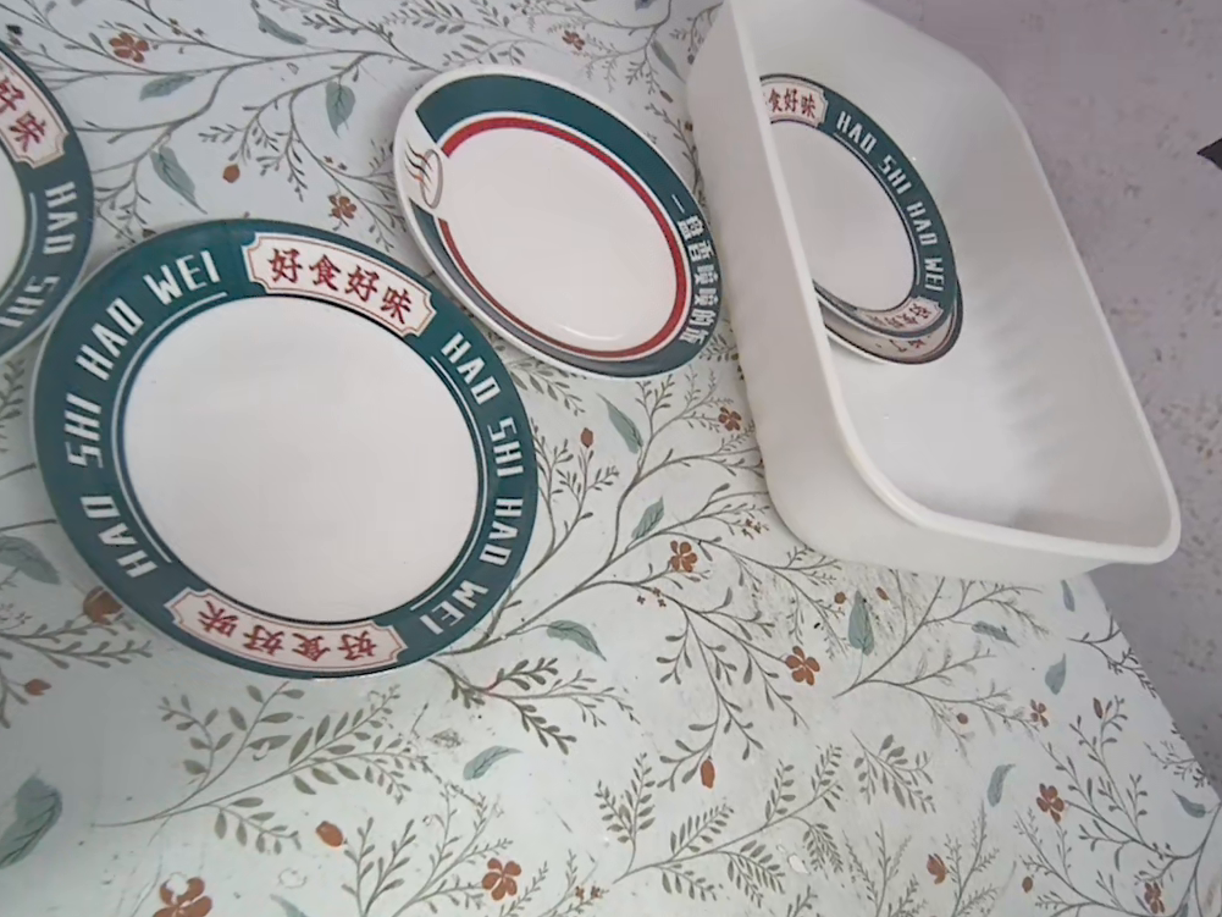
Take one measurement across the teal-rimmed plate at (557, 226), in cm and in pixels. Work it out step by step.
Actual span ≈ 18.0 cm
Edges: (412, 100), (703, 346)
Span in pixels = √((703 - 412)² + (346 - 100)²) = 381 px
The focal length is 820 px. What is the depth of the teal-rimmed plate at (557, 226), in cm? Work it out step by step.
Distance from the camera = focal length × actual span / span in pixels = 820 × 18.0 / 381 = 38.7 cm
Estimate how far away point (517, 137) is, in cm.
43.0
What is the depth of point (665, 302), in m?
0.433
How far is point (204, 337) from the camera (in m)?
0.315
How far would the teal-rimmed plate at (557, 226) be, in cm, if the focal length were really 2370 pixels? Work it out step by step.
Distance from the camera = focal length × actual span / span in pixels = 2370 × 18.0 / 381 = 112.0 cm
